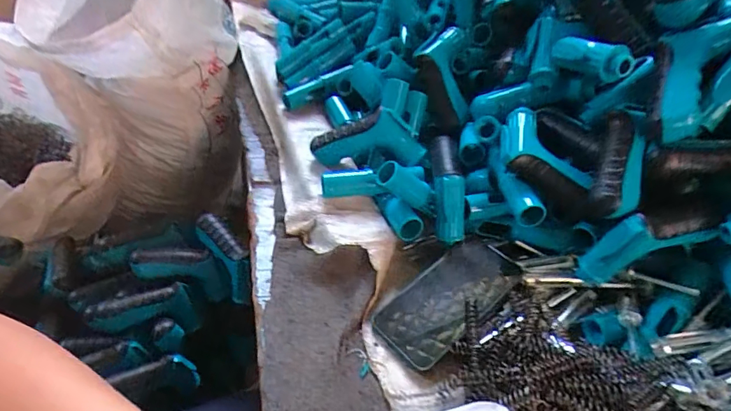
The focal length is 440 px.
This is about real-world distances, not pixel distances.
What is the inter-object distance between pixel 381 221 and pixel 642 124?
0.887 ft

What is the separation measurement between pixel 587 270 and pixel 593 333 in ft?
0.210

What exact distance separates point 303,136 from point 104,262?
0.354 metres

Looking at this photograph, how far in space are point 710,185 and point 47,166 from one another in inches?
37.71

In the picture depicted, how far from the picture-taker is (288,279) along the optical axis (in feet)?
1.538

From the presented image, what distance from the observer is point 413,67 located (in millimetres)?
620

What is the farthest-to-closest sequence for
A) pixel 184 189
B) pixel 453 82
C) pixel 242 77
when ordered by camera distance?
pixel 184 189 → pixel 242 77 → pixel 453 82

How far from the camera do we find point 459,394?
394 millimetres

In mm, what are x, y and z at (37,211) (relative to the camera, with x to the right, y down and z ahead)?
(-562, 10, 759)

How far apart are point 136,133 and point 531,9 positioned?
2.271 feet

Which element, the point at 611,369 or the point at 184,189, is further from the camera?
the point at 184,189

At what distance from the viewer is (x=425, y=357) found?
16.12 inches

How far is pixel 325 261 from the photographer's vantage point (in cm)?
47.5

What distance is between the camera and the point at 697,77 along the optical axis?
41.1 cm

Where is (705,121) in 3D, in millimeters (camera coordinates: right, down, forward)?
(316, -78, 410)

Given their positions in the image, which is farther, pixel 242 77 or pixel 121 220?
pixel 121 220

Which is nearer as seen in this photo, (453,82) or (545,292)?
(545,292)

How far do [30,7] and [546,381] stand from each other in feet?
2.429

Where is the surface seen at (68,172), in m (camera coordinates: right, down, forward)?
(-0.530, -0.060, 0.789)

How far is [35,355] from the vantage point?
0.932ft

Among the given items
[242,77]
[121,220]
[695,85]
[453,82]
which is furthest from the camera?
[121,220]

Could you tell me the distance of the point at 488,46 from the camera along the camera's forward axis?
616 mm

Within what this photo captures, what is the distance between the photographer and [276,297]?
1.476 feet
